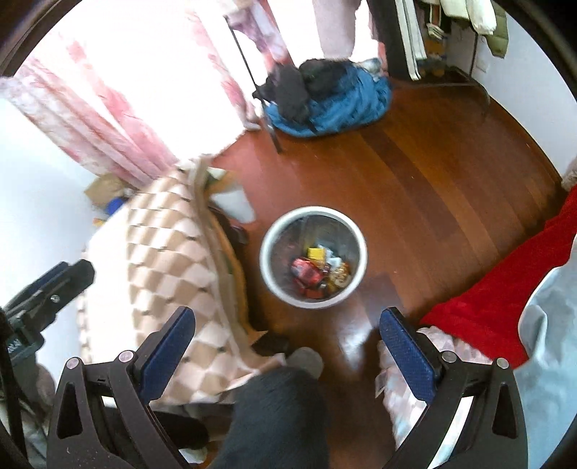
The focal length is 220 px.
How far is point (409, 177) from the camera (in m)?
0.795
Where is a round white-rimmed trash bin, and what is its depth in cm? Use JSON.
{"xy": [305, 227], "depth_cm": 60.9}
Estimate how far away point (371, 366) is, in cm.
61.8
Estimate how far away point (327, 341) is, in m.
0.689
